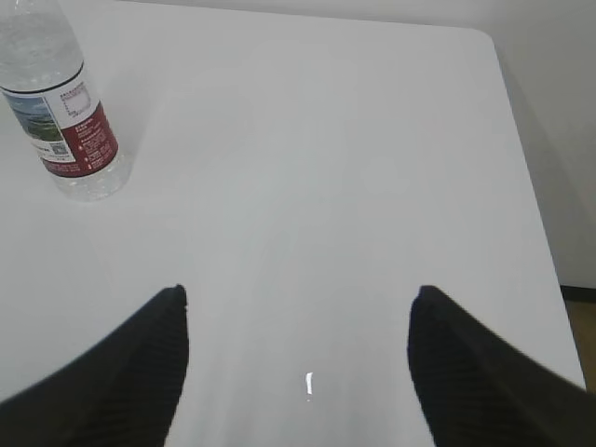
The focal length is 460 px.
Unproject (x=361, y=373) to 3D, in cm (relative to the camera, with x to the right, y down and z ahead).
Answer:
(4.4, 11.9, 32.6)

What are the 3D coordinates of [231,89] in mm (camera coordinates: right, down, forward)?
(-78, -133, 520)

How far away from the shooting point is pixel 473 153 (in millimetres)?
467

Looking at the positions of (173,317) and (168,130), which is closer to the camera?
(173,317)

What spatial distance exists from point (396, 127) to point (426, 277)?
181 mm

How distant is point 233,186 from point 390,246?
156mm

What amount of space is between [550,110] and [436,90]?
28.4 cm

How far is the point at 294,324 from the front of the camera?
347mm

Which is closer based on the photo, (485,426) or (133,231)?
(485,426)

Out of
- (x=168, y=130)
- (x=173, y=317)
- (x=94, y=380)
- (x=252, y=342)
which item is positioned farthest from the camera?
(x=168, y=130)

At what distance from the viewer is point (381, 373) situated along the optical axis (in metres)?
0.33

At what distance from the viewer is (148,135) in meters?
0.47

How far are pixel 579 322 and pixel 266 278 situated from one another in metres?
1.01

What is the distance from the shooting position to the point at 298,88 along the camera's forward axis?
524 mm

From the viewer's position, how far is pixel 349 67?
551 millimetres

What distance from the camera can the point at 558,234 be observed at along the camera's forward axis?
934mm

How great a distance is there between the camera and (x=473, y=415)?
0.08 meters

